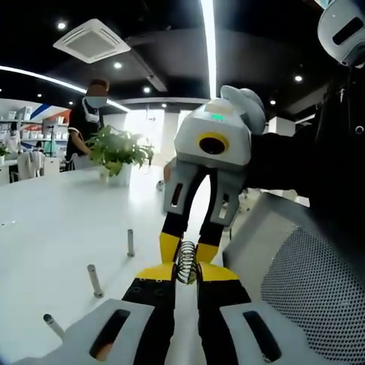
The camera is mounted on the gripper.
Please identify which of pixel (287, 237) and pixel (77, 233) is nearest the camera.
=> pixel (287, 237)
Please tell me the depth of pixel (185, 92) as seen from the camera.
=> 4276 mm
Compare pixel (82, 254) with pixel (274, 293): which one is closer to the camera?
=> pixel (274, 293)
Check whether pixel (149, 255) lies at a greater depth than pixel (187, 123).
=> yes
Estimate, in the real 3D scene, the distance from pixel (187, 123) to pixel (149, 255).
=> 271 mm
